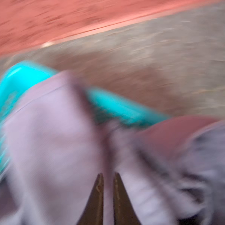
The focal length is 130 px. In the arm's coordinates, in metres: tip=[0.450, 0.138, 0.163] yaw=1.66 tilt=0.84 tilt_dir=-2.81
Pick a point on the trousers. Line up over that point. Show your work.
Trousers: pixel (49, 136)
Going straight down, the gripper lands at: (128, 169)
Offset right in the picture: about -0.079 m
Offset up in the picture: about 0.038 m
Picture right, in the arm's axes = (cos(yaw), sin(yaw)) = (cos(1.66), sin(1.66)) = (-0.089, 0.996)
Picture up, in the arm's axes = (-sin(yaw), cos(yaw)) = (-0.996, -0.089)
Move = offset right * picture right + offset up * picture up = -0.079 * (-0.089, 0.996) + 0.038 * (-0.996, -0.089) = (-0.031, -0.082) m
Goal = tip + move = (0.450, 0.138) + (-0.031, -0.082) = (0.419, 0.056) m
Length of the move = sqrt((-0.031)^2 + (-0.082)^2) = 0.088 m
Lined up before moving (within 0.02 m)? 0.088 >= 0.02, so no
